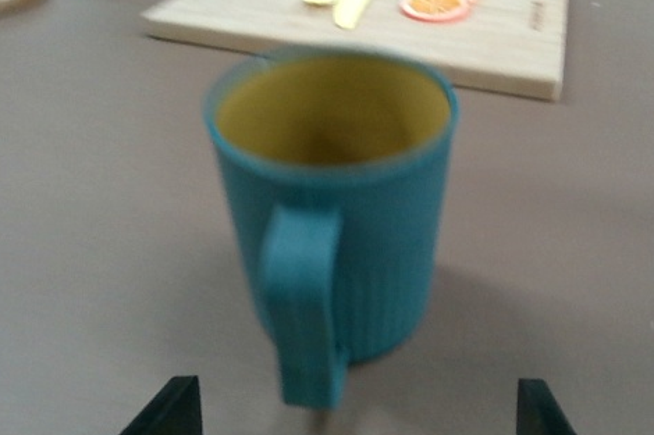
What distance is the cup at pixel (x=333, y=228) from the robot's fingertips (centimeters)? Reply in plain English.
Measured at the fingertips, my distance to the cup at pixel (x=333, y=228) is 5.9 centimeters.
